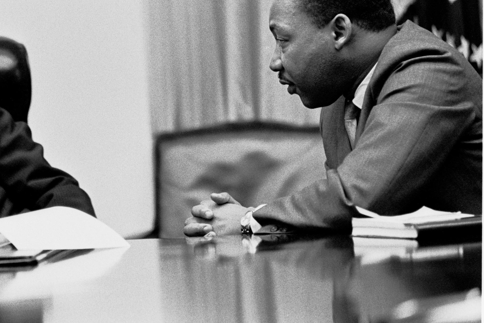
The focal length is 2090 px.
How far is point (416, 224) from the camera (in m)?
3.070
